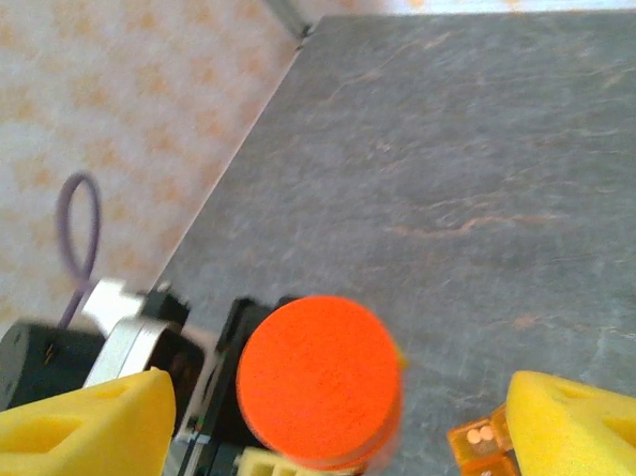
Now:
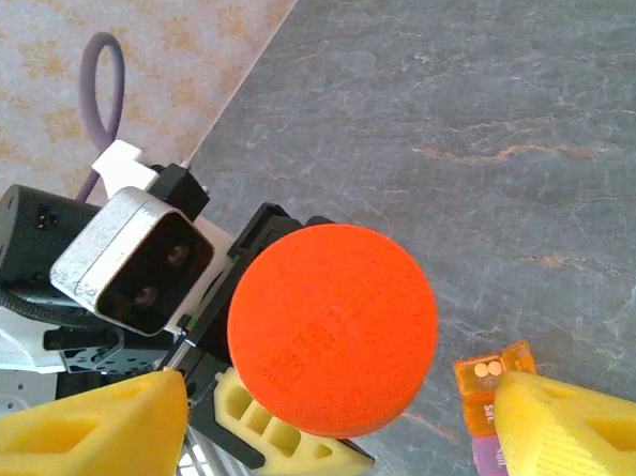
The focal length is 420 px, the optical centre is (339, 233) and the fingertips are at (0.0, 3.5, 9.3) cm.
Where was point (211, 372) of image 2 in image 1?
[229, 460]
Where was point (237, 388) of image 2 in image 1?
[257, 466]
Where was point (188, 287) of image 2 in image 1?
[190, 392]
